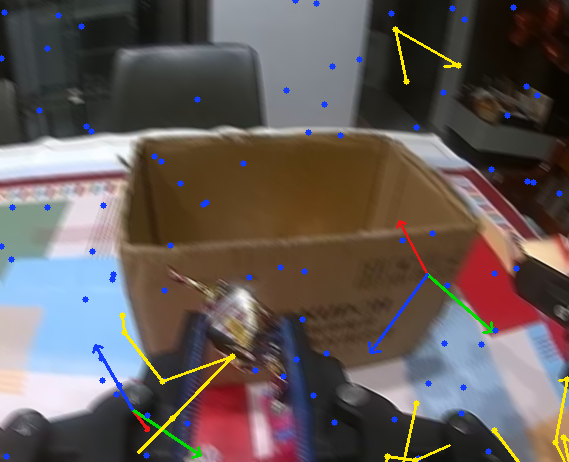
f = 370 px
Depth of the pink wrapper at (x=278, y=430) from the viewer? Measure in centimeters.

approximately 23 centimeters

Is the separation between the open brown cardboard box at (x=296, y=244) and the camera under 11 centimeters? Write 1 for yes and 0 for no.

0

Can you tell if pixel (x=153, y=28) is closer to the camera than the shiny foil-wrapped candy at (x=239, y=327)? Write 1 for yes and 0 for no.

0

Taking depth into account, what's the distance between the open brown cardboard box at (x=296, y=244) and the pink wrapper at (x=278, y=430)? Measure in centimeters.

approximately 14 centimeters

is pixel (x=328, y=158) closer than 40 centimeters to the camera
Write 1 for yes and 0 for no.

1

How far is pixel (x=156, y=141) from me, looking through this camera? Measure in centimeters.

approximately 28 centimeters

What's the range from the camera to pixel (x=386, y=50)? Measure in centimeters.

approximately 317 centimeters

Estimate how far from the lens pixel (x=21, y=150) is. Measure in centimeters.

approximately 56 centimeters

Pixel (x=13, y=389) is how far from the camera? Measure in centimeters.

approximately 23 centimeters

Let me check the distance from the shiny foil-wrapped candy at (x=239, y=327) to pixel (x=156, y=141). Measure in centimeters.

approximately 22 centimeters

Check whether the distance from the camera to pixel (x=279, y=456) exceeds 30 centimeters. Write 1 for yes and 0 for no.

0

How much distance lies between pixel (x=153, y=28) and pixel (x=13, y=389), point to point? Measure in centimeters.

approximately 135 centimeters

